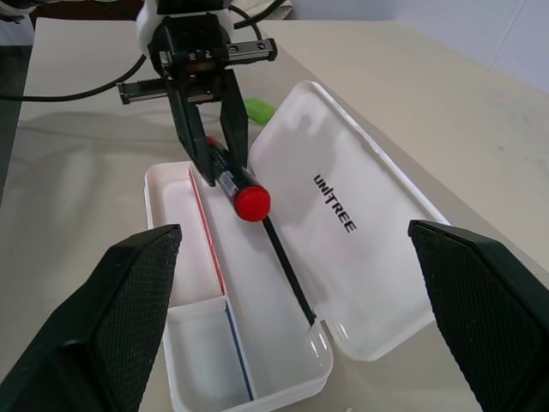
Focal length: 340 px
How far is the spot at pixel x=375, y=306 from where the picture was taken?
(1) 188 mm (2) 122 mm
1
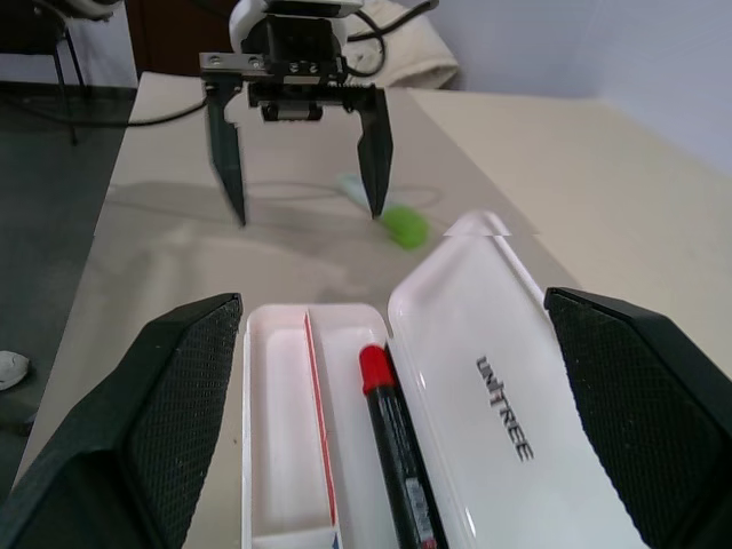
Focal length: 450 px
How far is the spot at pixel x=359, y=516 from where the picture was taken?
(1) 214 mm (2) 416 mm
1
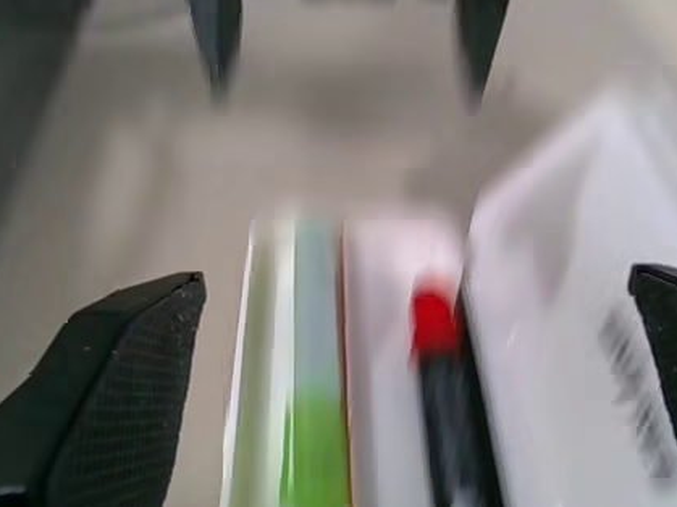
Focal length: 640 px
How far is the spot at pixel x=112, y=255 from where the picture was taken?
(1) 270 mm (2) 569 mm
1
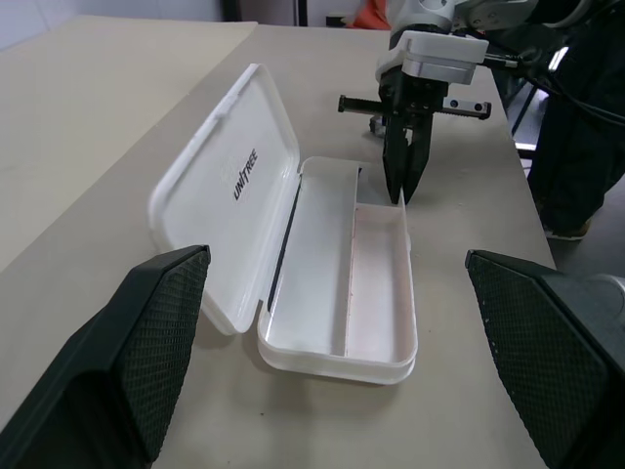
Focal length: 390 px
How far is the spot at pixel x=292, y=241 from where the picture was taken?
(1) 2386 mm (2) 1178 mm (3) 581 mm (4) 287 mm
4
